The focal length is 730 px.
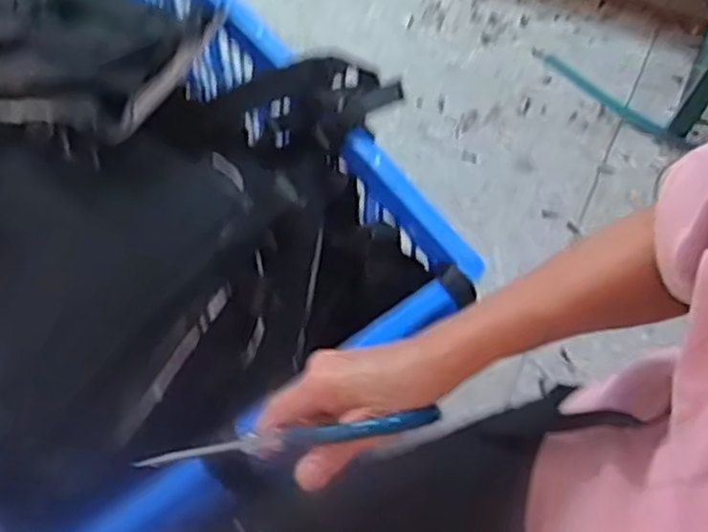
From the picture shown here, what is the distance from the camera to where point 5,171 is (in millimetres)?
783

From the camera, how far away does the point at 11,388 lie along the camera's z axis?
0.740 m

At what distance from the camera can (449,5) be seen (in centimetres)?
153.8

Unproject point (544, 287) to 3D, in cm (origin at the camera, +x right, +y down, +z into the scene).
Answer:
(11.9, 1.3, 45.8)

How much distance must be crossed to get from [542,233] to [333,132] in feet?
1.869

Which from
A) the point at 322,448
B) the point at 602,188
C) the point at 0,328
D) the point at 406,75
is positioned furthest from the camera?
the point at 406,75

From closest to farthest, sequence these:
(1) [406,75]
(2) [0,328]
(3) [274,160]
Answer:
(2) [0,328] < (3) [274,160] < (1) [406,75]

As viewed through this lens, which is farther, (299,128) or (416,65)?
(416,65)

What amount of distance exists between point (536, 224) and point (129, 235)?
752 mm

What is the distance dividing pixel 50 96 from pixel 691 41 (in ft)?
4.074

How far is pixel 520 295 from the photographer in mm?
459

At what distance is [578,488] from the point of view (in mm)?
472

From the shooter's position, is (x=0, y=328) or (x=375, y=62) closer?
(x=0, y=328)

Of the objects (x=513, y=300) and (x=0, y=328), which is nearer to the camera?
(x=513, y=300)

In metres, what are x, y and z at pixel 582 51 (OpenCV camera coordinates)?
(0.459, -0.432, 1.474)

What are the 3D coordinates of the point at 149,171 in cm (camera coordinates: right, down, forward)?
(-23.1, -10.6, 82.7)

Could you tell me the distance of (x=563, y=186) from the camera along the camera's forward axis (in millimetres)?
1321

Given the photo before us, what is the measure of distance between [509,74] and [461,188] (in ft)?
0.952

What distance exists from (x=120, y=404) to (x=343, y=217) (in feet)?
1.079

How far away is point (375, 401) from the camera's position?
439mm

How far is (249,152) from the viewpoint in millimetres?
854

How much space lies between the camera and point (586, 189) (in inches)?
51.72

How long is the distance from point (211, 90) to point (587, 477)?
871mm
